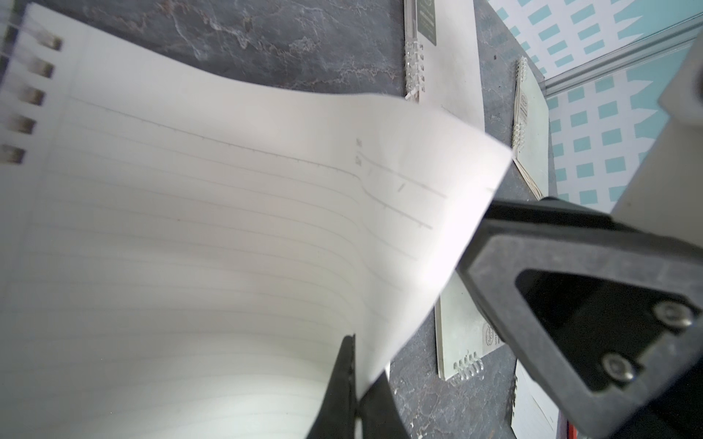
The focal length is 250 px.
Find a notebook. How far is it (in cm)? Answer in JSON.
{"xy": [531, 115], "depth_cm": 44.0}
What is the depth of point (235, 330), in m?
0.116
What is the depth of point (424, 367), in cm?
20.4
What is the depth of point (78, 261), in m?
0.087
